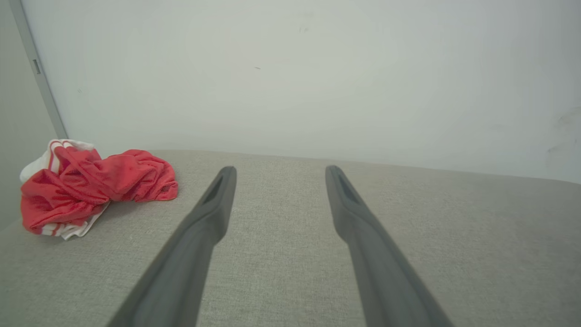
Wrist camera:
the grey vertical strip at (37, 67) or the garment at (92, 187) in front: the garment
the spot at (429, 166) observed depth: 0.66 m
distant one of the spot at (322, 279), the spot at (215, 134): the spot at (215, 134)
